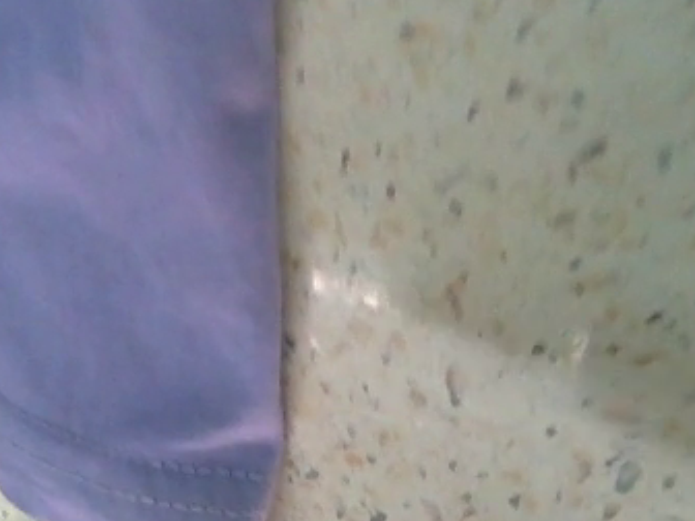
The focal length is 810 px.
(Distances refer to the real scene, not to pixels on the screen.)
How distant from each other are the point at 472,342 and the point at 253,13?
0.06m

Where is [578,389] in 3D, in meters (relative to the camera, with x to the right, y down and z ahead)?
(0.032, 0.018, 0.116)

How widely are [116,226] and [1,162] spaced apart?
29 mm

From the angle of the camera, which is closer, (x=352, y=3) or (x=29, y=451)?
(x=352, y=3)

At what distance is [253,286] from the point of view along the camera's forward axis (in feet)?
0.42

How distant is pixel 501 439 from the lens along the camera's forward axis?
123 mm

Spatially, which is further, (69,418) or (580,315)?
(69,418)

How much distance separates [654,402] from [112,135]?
0.295 ft

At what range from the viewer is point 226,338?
0.13m

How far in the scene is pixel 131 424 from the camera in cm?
13.8

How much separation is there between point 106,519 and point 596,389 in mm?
84

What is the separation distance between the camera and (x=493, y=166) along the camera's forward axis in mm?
112

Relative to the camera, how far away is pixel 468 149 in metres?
0.11

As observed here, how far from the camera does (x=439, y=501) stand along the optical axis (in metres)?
0.13

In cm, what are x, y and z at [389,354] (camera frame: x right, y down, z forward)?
(0.6, 1.5, 12.7)

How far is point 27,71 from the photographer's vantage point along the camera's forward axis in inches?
5.34

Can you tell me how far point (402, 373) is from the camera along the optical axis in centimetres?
12.7

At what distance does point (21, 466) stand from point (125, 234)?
5.1 cm

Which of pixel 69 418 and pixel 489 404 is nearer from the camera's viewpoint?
pixel 489 404

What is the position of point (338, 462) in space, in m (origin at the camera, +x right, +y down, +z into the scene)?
(-0.002, 0.034, 0.137)

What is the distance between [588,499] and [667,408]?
0.061ft
